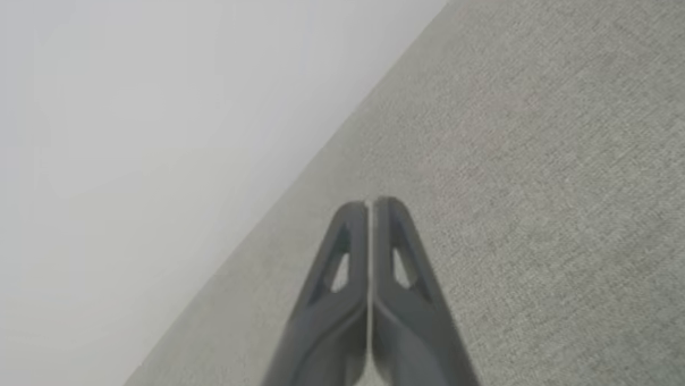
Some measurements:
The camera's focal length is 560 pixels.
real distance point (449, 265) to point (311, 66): 37.6 centimeters
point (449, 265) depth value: 25.5 centimeters
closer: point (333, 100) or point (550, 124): Point (550, 124)
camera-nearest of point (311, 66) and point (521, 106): Point (521, 106)
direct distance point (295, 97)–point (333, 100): 4.3 centimeters
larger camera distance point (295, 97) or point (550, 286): Point (295, 97)
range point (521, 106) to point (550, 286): 9.4 centimeters
